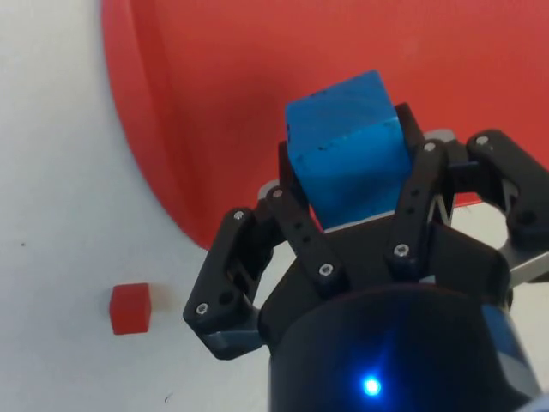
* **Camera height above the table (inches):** 13.7
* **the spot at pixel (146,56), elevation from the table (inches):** 0.9
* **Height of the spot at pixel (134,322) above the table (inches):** 1.1
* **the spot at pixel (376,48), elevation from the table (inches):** 0.0
